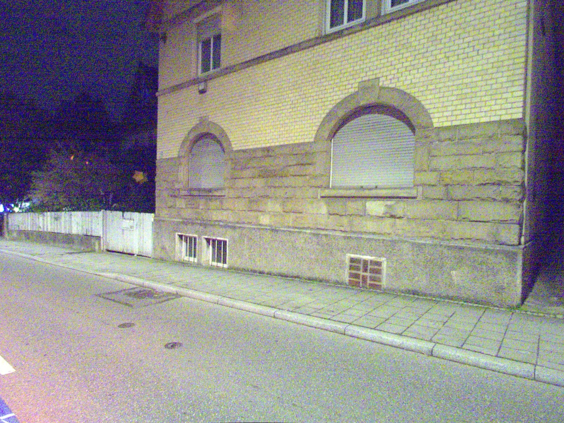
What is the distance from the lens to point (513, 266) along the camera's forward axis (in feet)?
17.0

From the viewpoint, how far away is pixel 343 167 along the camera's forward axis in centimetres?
706

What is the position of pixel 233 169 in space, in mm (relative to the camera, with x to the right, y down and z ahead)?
(-1218, -1000, 8630)

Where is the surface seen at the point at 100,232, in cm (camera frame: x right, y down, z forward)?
(-688, 79, 1287)

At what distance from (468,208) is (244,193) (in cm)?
466

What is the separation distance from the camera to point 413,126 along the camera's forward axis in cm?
629

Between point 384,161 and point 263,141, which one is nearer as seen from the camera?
point 384,161

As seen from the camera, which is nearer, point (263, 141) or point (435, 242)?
point (435, 242)

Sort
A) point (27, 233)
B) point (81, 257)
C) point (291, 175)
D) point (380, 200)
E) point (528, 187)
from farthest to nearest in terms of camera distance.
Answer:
point (27, 233)
point (81, 257)
point (291, 175)
point (380, 200)
point (528, 187)

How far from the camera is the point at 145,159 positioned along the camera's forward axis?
23.3 meters

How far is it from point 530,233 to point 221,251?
676cm

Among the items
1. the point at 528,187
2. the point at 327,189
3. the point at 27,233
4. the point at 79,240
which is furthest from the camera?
the point at 27,233

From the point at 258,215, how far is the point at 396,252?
10.6ft

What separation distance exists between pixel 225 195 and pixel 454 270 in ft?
17.4

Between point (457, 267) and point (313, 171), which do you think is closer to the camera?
point (457, 267)

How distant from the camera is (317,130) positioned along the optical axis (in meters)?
7.18

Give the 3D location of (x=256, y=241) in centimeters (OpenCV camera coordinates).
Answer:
(-61, 69, 814)

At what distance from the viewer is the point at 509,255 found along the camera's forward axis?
5.19 m

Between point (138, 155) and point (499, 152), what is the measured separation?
23438 mm

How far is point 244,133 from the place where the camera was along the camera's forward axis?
8.45 metres

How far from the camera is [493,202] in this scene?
5.41 meters

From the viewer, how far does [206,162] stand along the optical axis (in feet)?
31.4

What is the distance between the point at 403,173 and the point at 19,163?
2980 centimetres
